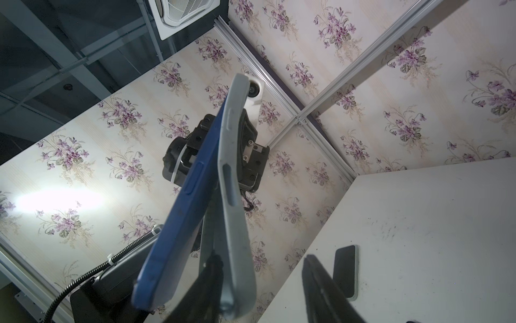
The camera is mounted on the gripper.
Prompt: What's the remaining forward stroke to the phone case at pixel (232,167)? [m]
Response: ~0.023 m.

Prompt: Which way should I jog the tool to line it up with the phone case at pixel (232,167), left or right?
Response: Left.

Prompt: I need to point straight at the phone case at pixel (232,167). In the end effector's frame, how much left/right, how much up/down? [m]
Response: 0.014 m to the left, 0.040 m up.

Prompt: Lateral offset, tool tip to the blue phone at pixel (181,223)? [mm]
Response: 35 mm to the left.

